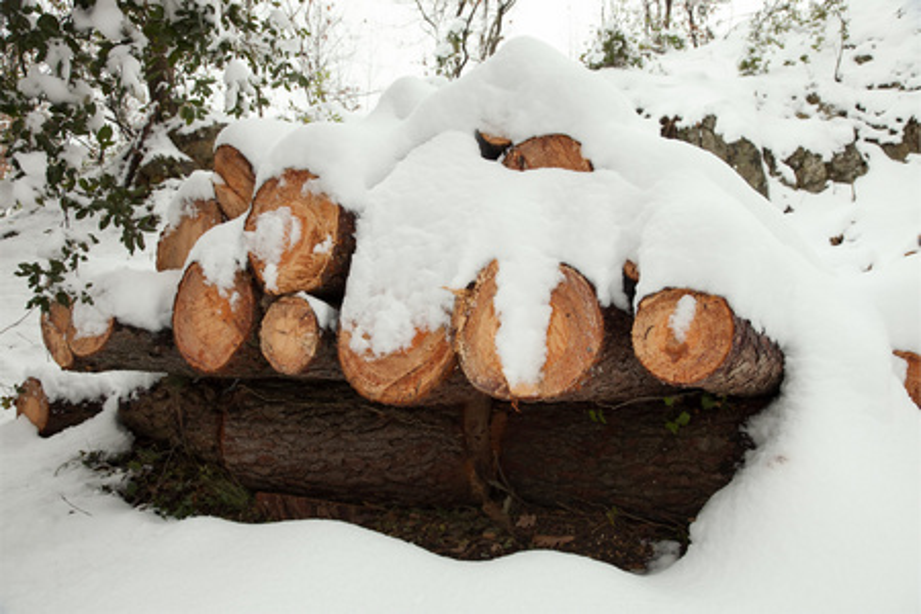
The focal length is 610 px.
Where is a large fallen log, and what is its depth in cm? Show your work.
Position in the image: (451, 447)
Edges: (125, 422), (739, 459)
Size in the image = √((739 - 125)² + (459 - 422)²) = 615 px
True size ≈ 218.6 cm
Depth = focal length · true size / size in the image = 610 · 218.6 / 615 = 216.8 cm
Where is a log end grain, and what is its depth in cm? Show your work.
Position in the image: (559, 338)
Edges: (457, 346), (602, 332)
Size in the image = √((602 - 457)² + (346 - 332)²) = 146 px
True size ≈ 33.9 cm
Depth = focal length · true size / size in the image = 610 · 33.9 / 146 = 141.6 cm
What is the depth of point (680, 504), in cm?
189.3
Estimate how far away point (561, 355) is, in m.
1.413
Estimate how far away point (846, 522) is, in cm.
152.4
